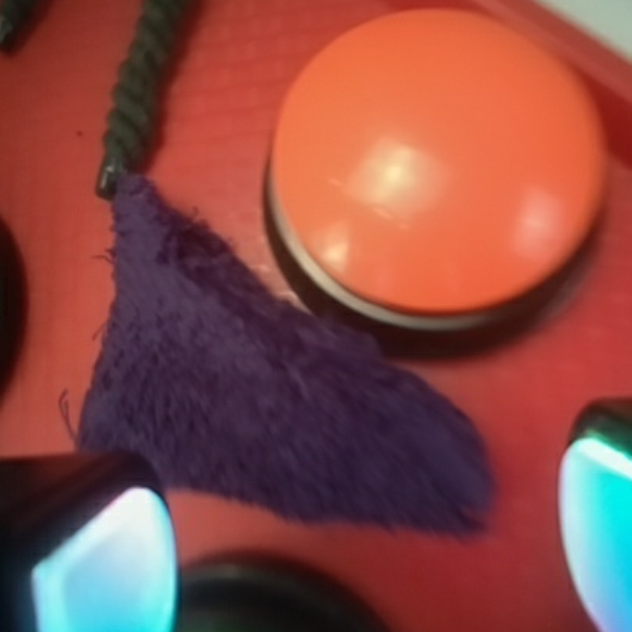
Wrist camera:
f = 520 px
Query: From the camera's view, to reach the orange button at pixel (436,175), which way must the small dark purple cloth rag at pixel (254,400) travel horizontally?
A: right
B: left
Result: A
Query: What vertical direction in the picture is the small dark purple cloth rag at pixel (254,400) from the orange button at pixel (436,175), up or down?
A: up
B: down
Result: B
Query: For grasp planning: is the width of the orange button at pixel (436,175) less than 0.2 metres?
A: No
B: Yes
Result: B
